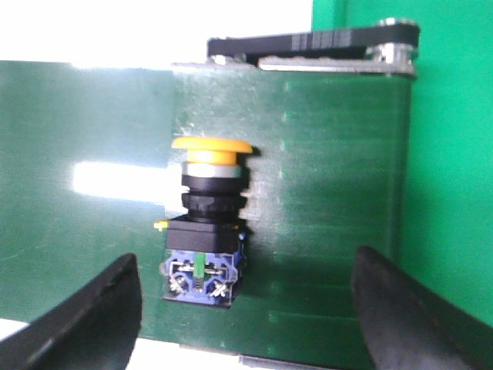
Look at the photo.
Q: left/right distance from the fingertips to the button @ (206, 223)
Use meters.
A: left by 0.021
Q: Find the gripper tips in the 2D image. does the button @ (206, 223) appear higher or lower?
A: higher
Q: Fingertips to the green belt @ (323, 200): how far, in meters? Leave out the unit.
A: 0.093
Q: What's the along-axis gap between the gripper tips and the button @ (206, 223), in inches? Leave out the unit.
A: 2.4
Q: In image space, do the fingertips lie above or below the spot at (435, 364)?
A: above
